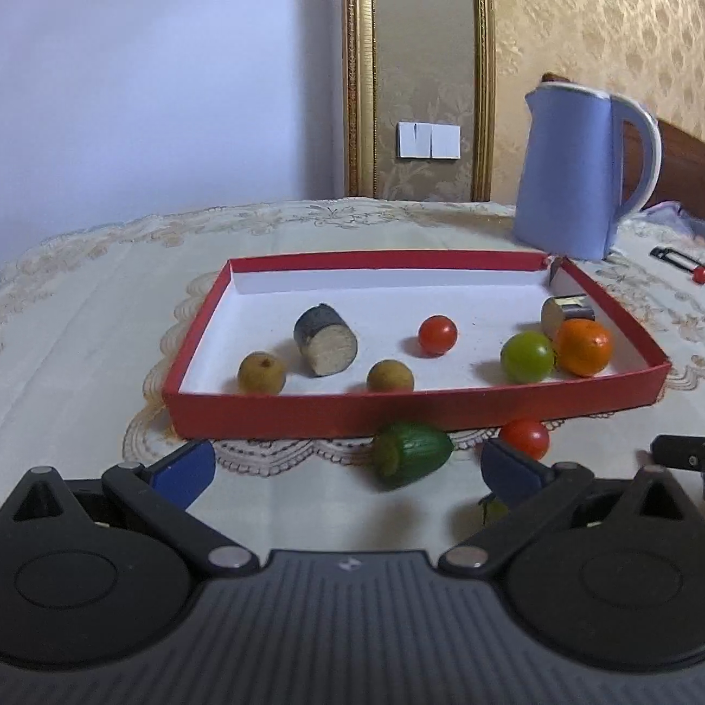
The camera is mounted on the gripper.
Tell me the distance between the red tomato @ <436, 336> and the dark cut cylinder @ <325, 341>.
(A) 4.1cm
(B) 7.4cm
(B)
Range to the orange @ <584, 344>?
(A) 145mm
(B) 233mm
(B)
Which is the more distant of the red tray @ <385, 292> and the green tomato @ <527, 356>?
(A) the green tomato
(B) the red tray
(B)
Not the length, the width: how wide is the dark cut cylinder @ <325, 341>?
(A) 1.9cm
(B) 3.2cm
(B)
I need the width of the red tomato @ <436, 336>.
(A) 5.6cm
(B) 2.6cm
(B)
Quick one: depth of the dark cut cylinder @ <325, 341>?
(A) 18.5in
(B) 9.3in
(B)
